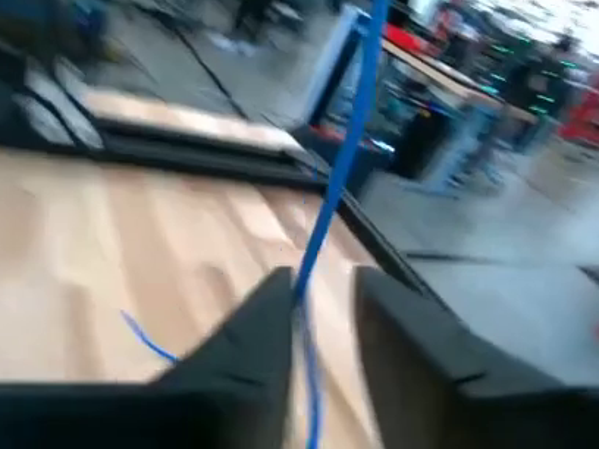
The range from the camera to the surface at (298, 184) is 56.9 cm.
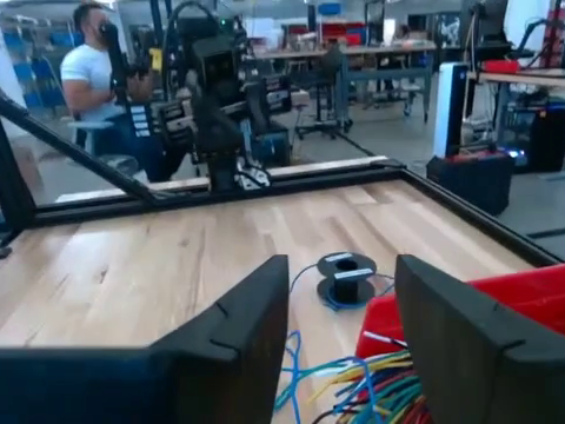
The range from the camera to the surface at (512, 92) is 304.0 cm.
